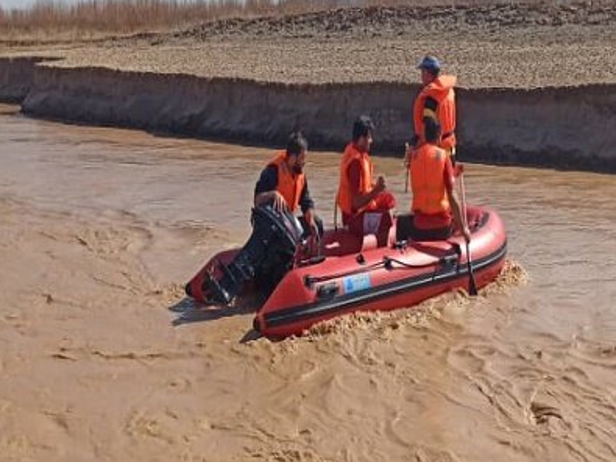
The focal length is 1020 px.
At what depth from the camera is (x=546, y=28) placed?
19.5 metres

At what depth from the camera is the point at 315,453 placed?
5094 mm

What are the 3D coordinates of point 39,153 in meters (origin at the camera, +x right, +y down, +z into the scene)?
(-4.22, -1.21, 15.94)

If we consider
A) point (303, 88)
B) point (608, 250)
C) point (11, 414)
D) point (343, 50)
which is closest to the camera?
point (11, 414)

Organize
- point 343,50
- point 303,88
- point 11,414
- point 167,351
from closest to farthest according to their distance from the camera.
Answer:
point 11,414
point 167,351
point 303,88
point 343,50

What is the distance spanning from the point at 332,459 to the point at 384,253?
2.34m

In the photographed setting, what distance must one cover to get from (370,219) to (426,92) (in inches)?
52.1

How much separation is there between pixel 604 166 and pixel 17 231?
7.23 meters

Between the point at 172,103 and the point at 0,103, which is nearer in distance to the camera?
the point at 172,103

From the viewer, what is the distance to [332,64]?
1839 cm

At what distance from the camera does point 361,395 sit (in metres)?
5.81

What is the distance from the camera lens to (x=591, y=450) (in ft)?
16.7

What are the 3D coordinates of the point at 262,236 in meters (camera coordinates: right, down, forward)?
(-0.31, 0.04, 7.01)

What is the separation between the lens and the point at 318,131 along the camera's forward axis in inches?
620

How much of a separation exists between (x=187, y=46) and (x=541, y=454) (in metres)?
20.8

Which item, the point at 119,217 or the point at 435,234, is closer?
the point at 435,234

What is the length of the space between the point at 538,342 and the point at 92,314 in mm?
3117

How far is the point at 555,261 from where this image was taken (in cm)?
875

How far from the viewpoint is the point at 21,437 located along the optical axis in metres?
5.22

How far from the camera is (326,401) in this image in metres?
5.71

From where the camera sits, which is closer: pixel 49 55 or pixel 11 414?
pixel 11 414

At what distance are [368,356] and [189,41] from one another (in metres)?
20.2

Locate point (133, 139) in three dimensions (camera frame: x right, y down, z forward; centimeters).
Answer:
(-302, -158, 1752)
